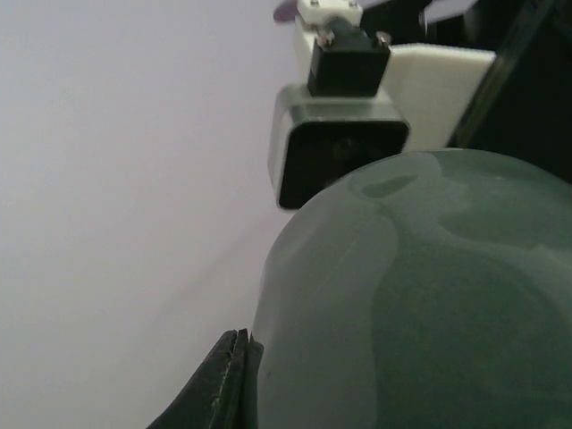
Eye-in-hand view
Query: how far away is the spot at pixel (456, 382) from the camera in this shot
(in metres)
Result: Approx. 0.054 m
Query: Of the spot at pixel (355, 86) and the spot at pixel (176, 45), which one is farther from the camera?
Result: The spot at pixel (176, 45)
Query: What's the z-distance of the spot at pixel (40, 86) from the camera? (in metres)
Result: Approx. 0.393 m
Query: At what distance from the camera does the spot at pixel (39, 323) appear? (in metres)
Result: Approx. 0.376 m
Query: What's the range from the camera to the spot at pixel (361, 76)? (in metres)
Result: Approx. 0.124 m
